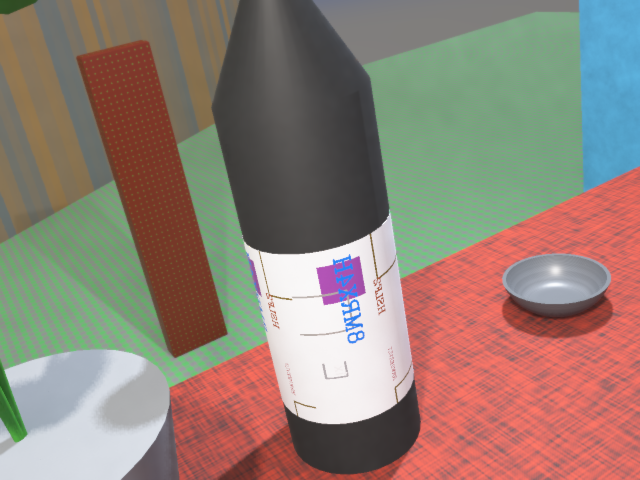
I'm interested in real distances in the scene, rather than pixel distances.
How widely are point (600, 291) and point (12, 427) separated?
41.3cm

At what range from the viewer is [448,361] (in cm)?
53.3

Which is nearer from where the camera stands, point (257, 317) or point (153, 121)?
point (153, 121)

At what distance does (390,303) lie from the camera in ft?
1.36

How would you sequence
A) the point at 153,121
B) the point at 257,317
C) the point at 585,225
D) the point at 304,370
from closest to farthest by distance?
the point at 304,370
the point at 585,225
the point at 153,121
the point at 257,317

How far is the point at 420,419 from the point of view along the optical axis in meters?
0.48

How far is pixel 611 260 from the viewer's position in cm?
62.5

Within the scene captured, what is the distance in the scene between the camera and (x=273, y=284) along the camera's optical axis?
15.73 inches

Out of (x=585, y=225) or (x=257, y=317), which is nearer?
(x=585, y=225)

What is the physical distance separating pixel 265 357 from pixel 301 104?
286mm

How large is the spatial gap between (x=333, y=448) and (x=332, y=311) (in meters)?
0.10

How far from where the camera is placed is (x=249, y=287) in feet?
7.97

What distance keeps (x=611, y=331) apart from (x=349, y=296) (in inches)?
9.68

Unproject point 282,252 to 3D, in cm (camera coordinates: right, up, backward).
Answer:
(-2.0, -0.7, -38.5)

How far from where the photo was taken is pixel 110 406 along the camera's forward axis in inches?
13.27

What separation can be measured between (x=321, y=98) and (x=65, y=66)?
352.7cm

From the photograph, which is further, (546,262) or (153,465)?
(546,262)

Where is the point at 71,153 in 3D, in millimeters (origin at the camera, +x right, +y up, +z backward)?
(-1256, 437, -3605)

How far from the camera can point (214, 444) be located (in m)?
0.49

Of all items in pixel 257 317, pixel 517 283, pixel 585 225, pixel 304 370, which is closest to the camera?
pixel 304 370

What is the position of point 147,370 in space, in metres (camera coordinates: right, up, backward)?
(-0.087, -0.066, -0.360)

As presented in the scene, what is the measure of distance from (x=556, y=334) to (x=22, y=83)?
330.0 cm

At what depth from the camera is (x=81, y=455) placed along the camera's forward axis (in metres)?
0.31
